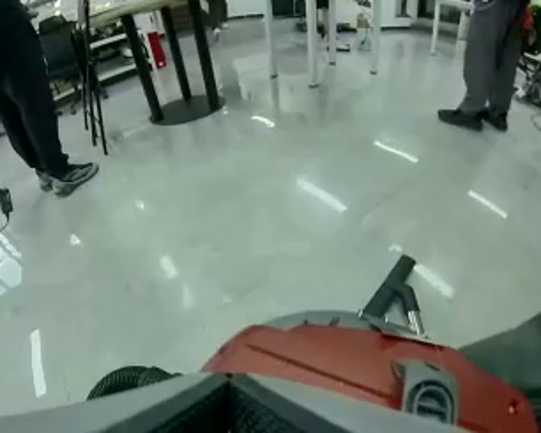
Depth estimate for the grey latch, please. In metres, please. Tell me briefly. From the viewpoint of this photo, the grey latch is 0.119 metres away.
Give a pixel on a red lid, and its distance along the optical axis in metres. (372, 379), 0.161 metres
